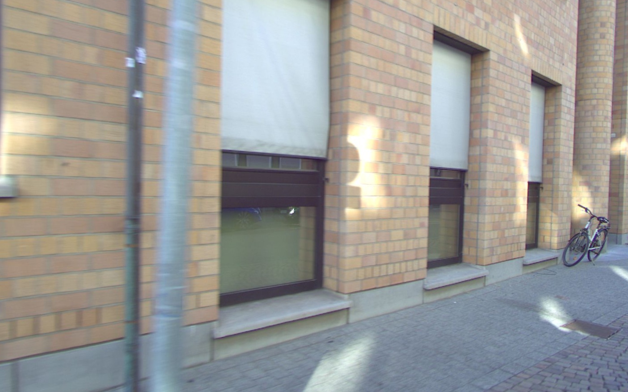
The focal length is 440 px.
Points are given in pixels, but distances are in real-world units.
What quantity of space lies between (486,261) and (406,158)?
2438mm

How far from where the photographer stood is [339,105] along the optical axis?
4826 millimetres

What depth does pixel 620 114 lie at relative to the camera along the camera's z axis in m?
12.4

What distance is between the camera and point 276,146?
14.5 ft

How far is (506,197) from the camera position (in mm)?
7083

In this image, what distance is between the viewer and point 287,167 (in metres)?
4.60

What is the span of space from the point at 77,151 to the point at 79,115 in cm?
23

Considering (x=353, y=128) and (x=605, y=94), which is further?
(x=605, y=94)

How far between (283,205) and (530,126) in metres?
5.80

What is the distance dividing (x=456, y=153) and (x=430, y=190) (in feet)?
4.13

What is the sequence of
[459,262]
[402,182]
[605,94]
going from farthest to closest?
[605,94] → [459,262] → [402,182]

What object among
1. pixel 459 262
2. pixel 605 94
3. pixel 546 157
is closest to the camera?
pixel 459 262

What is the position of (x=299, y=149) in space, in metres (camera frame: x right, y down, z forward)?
(-0.15, -0.47, 4.64)

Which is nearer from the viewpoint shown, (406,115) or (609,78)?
(406,115)

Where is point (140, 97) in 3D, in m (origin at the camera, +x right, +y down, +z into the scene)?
(-1.27, -0.69, 3.25)

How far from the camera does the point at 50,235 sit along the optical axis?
111 inches

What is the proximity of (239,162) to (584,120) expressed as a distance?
954 centimetres

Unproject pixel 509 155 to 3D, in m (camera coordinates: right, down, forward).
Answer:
(3.15, -0.62, 7.09)

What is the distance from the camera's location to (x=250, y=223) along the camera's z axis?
4.59 meters

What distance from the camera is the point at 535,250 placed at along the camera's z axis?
8.34 meters

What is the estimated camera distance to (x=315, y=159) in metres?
4.87

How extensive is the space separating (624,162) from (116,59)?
13.6m

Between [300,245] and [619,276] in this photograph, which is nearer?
[300,245]
